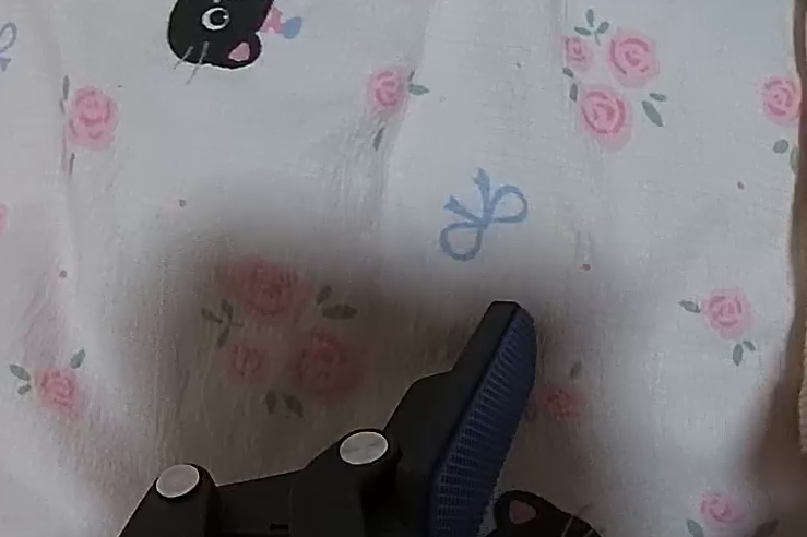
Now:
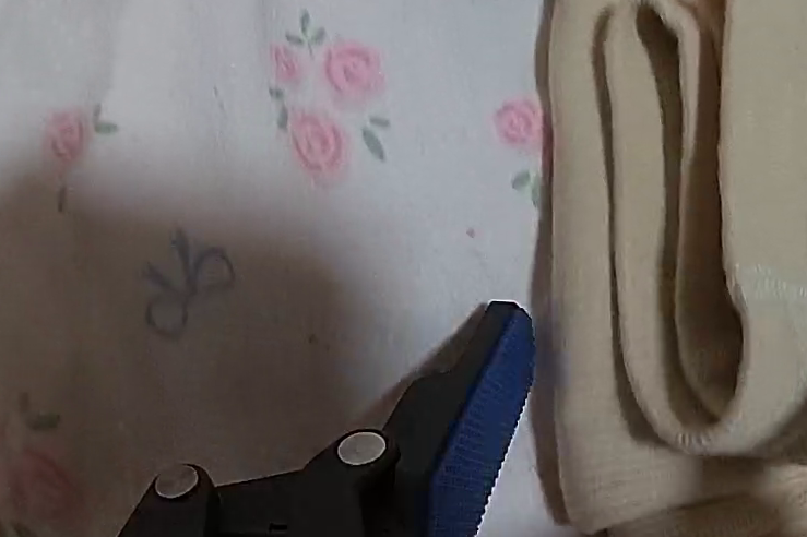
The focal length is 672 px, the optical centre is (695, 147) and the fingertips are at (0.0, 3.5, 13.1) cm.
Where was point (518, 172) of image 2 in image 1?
[778, 140]
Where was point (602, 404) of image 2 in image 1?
out of view
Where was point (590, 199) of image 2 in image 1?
out of view
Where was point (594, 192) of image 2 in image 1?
out of view
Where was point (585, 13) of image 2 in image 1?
out of view
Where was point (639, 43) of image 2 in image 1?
out of view
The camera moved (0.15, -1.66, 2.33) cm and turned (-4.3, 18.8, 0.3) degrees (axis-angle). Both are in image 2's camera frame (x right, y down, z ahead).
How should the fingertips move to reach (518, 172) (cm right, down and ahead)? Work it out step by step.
Match in image 1: (778, 140)
Lens distortion: small
Corrected for the turn = (778, 140) rotated by (4.3, -18.8, -0.3) degrees = (555, 89)
Disparity in y = 89 - 172 = -83 px
Pixels from centre = 89 - 147 = -58 px
Depth = (focal length * move down - pixels from centre * move ahead) / disparity = (672 * (-1.66) - (-58) * 2.33) / (-83) = (-1115.52 - (-135.14)) / (-83) = -980.38 / (-83) = 11.8 cm
Right of the camera = (x - centre x) * depth / focal length = (518 - 695) * 11.8 / 672 = -3.1 cm
Down from the camera = (y - centre y) * depth / focal length = (172 - 147) * 11.8 / 672 = 0.4 cm
Offset = (right, down, depth) - fingertips = (-3.1, 0.4, 11.8) - (0.0, 3.5, 13.1) = (-3.1, -3.1, -1.3) cm
Between the fingers? no
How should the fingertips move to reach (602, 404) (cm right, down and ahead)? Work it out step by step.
Match in image 1: out of view, so can't triangulate
Depth ≈ 11.1 cm
Right of the camera ≈ -1.6 cm
Down from the camera ≈ 4.5 cm
Offset = (right, down, depth) - fingertips = (-1.6, 4.5, 11.1) - (0.0, 3.5, 13.1) = (-1.6, 1.0, -2.0) cm
Between the fingers? yes
